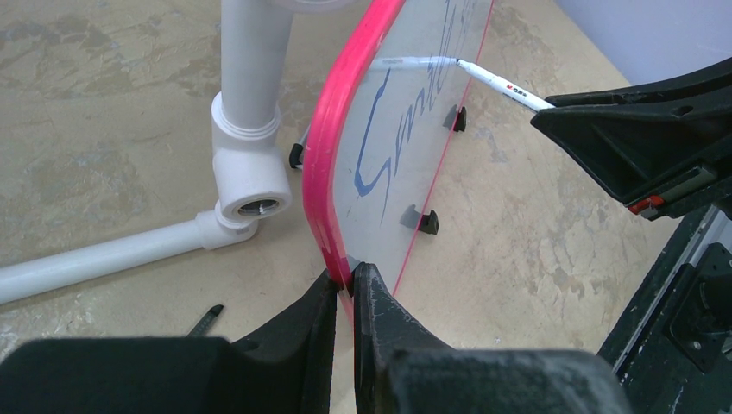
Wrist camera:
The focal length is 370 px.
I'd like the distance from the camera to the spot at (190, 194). About 343 millimeters
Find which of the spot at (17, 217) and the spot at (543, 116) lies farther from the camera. The spot at (17, 217)
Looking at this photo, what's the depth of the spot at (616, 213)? About 510 millimeters
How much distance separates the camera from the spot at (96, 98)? About 347 millimeters
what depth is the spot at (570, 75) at About 590 millimeters
